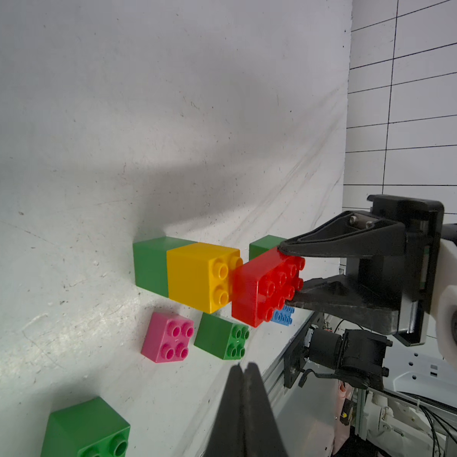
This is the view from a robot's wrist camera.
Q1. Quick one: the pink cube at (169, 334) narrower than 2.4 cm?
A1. Nope.

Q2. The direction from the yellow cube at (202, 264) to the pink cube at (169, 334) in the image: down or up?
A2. down

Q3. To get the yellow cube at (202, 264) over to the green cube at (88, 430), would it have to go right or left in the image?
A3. left

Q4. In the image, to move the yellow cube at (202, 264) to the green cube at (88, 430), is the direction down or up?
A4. down

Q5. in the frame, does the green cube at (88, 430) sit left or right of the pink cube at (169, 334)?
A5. left

